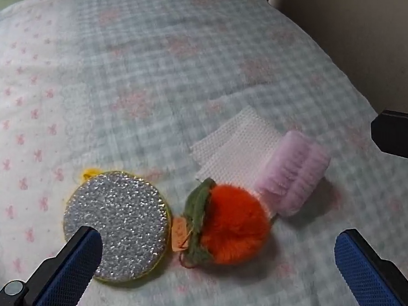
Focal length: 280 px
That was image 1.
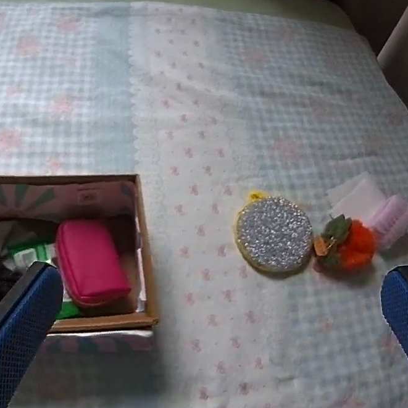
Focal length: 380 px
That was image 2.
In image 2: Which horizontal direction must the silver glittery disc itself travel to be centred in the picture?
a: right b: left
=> b
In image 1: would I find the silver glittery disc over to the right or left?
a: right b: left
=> b
